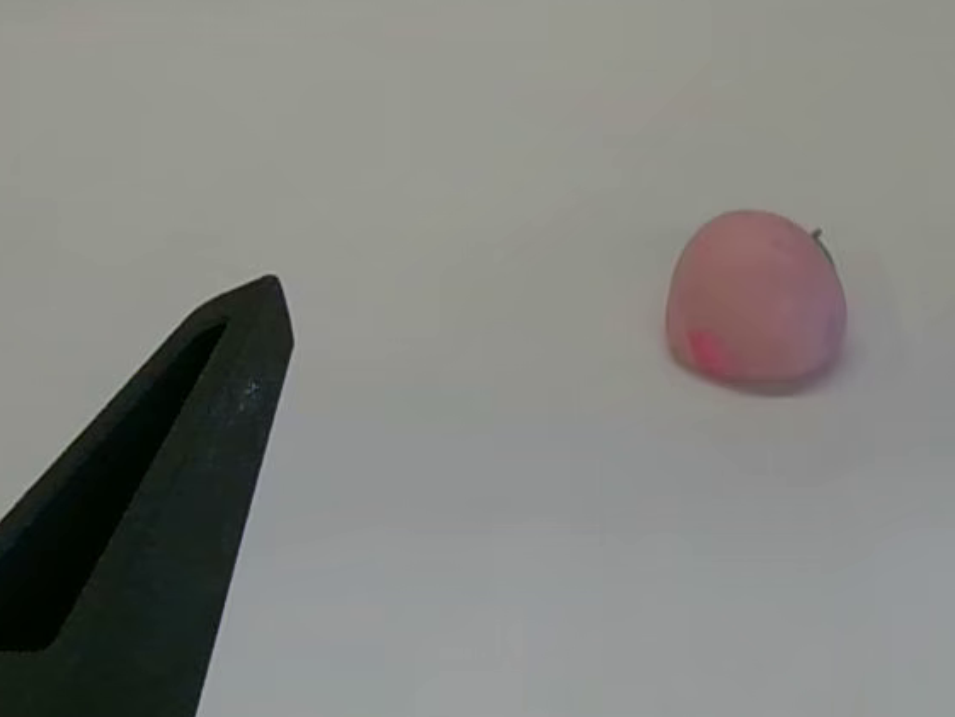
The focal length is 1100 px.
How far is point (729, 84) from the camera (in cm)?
57.7
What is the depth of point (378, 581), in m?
0.351
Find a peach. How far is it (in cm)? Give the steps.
Position in the image: (756, 300)
Edge pixels: (668, 290), (846, 312)
Size in pixels = √((846 - 668)² + (312 - 290)²) = 179 px
True size ≈ 6.4 cm
Depth = focal length · true size / size in pixels = 1100 · 6.4 / 179 = 39.3 cm
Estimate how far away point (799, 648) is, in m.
0.324
